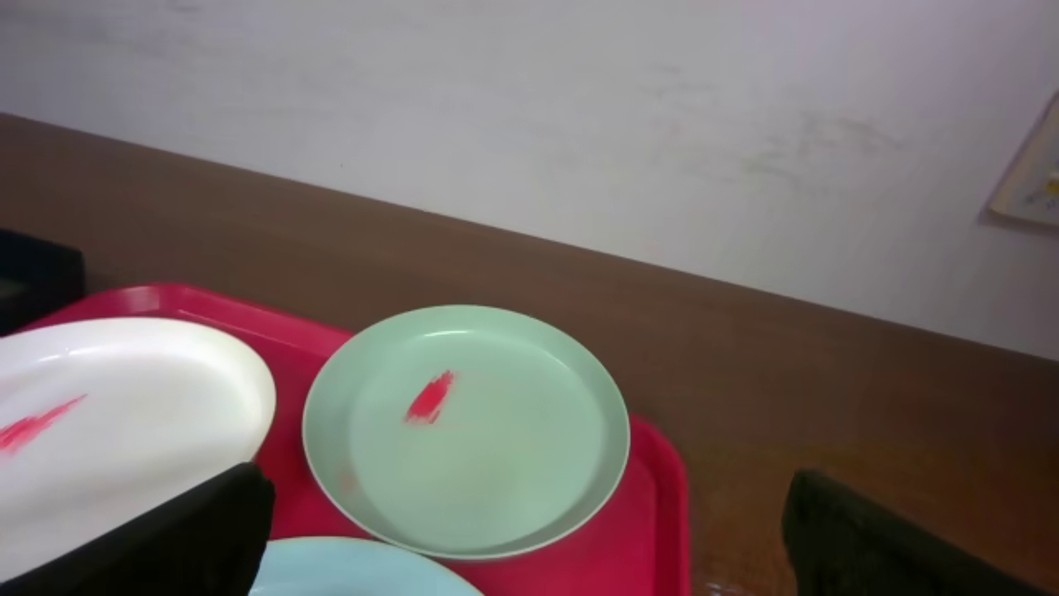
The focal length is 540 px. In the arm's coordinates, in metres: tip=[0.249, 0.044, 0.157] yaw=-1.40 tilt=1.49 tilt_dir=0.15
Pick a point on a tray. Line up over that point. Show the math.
Tray: at (652, 495)
Going straight down, the gripper lands: below the picture
Error right in the picture ≈ 0.102 m
Error up in the picture ≈ 0.152 m
Picture right, in the arm's axes = (cos(yaw), sin(yaw)) = (cos(-1.40), sin(-1.40)) = (0.170, -0.985)
Picture up, in the arm's axes = (-sin(yaw), cos(yaw)) = (0.985, 0.170)
Move = error right × picture right + error up × picture up = 0.102 × (0.170, -0.985) + 0.152 × (0.985, 0.170) = (0.167, -0.075) m
Target = tip + move = (0.249, 0.044) + (0.167, -0.075) = (0.416, -0.031) m
Distance to move = √(0.167² + (-0.075)²) = 0.183 m
Lined up before moving (within 0.02 m)? 0.183 ≥ 0.02, so no
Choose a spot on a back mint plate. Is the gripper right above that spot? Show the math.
Back mint plate: at (467, 432)
Going straight down, the gripper lands: below the picture
Error right in the picture ≈ -0.010 m
Error up in the picture ≈ 0.178 m
Picture right, in the arm's axes = (cos(yaw), sin(yaw)) = (cos(-1.40), sin(-1.40)) = (0.170, -0.985)
Picture up, in the arm's axes = (-sin(yaw), cos(yaw)) = (0.985, 0.170)
Move = error right × picture right + error up × picture up = -0.010 × (0.170, -0.985) + 0.178 × (0.985, 0.170) = (0.174, 0.040) m
Target = tip + move = (0.249, 0.044) + (0.174, 0.040) = (0.423, 0.084) m
Distance to move = √(0.174² + 0.040²) = 0.179 m
Lined up (within 0.02 m)? 0.179 ≥ 0.02, so no
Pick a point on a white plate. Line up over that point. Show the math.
White plate: at (115, 413)
Going straight down, the gripper lands: below the picture
Error right in the picture ≈ -0.209 m
Error up in the picture ≈ 0.165 m
Picture right, in the arm's axes = (cos(yaw), sin(yaw)) = (cos(-1.40), sin(-1.40)) = (0.170, -0.985)
Picture up, in the arm's axes = (-sin(yaw), cos(yaw)) = (0.985, 0.170)
Move = error right × picture right + error up × picture up = -0.209 × (0.170, -0.985) + 0.165 × (0.985, 0.170) = (0.127, 0.234) m
Target = tip + move = (0.249, 0.044) + (0.127, 0.234) = (0.376, 0.278) m
Distance to move = √(0.127² + 0.234²) = 0.266 m
Lined up before moving (within 0.02 m)? 0.266 ≥ 0.02, so no
